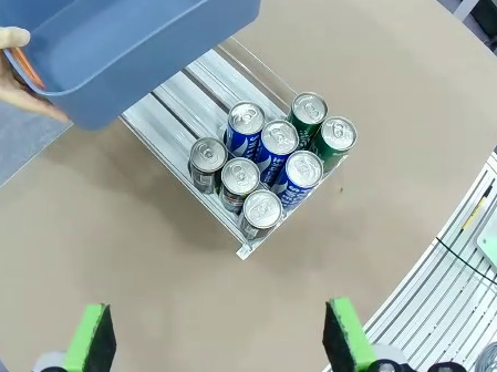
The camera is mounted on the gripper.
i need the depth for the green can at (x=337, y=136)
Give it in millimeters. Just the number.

533

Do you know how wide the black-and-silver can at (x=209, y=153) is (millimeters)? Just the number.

45

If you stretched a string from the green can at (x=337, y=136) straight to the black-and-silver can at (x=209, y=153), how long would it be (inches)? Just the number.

7.0

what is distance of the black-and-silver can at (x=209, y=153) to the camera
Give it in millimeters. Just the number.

539

